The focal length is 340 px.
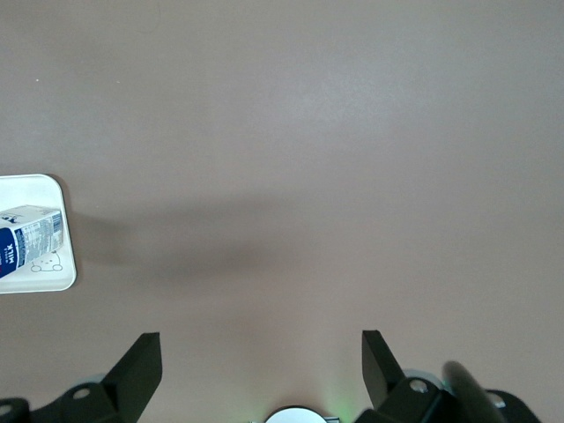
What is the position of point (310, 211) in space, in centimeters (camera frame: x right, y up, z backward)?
(4.7, 0.3, -61.3)

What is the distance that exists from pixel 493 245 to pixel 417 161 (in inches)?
8.45

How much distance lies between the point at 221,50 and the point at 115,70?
183 millimetres

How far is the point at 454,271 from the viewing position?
632mm

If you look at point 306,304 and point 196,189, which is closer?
point 196,189

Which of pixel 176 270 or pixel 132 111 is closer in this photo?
pixel 132 111

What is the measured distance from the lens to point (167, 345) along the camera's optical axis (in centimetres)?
66.8

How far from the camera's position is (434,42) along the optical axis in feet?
1.83

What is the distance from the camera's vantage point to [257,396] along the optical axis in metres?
0.69

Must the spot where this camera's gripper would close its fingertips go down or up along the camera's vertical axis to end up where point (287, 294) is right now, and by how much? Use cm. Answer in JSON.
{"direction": "down", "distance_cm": 9.5}

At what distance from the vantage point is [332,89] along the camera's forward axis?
1.880ft

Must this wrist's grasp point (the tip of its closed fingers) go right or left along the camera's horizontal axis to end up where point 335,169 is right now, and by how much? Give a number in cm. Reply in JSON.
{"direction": "right", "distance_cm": 10.0}

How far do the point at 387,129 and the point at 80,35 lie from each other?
53.8cm

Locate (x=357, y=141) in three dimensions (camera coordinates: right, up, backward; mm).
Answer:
(126, 124, -589)

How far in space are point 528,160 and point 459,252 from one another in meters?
0.20

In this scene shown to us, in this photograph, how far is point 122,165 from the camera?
601 millimetres

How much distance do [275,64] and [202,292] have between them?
42.8 cm

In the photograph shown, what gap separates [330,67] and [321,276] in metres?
0.37

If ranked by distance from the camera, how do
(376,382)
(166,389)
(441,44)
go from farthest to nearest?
(166,389), (441,44), (376,382)

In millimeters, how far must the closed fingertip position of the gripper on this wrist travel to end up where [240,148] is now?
468

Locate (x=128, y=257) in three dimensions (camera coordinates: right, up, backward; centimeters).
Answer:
(-29.1, -8.4, -63.4)

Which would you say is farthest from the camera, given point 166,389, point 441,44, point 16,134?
point 166,389

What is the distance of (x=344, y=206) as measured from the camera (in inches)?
24.06

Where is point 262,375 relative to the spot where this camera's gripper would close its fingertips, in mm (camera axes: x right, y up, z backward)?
(-33, -266, -515)

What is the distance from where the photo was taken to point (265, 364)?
0.67m

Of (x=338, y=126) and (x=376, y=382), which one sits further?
(x=338, y=126)

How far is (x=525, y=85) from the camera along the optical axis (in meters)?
0.57
